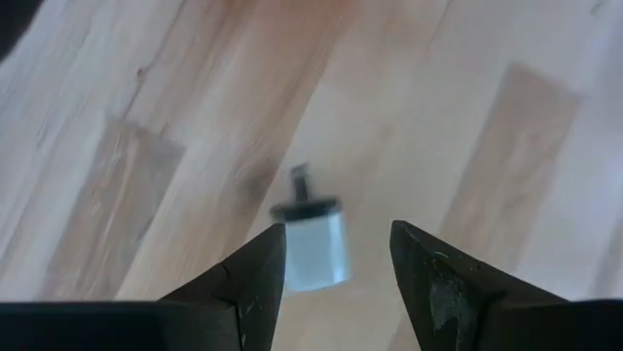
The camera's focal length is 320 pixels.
The arm's lateral step to align the jaws with the small white plug is 10 millimeters left.
Along the camera's viewing axis, the small white plug is 126 millimeters out.
Aiming the end effector at the small white plug requires, in the camera image, a move down.
